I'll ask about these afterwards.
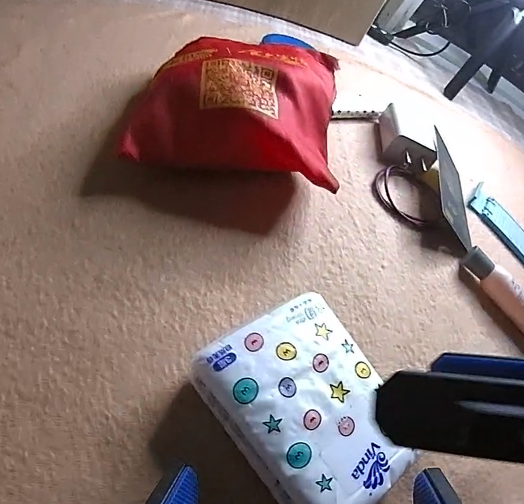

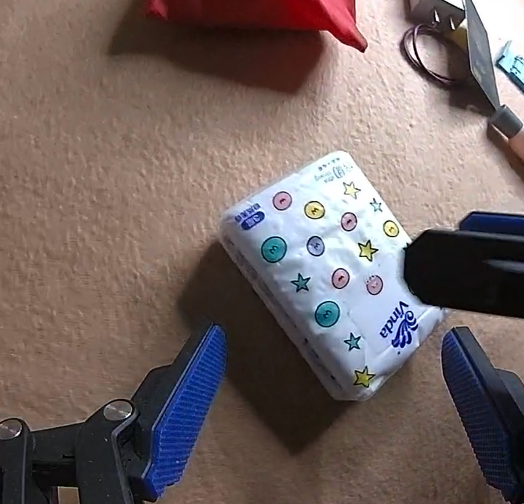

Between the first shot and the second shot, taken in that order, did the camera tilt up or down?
down
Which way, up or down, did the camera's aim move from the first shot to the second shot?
down
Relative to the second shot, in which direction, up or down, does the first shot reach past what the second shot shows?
up
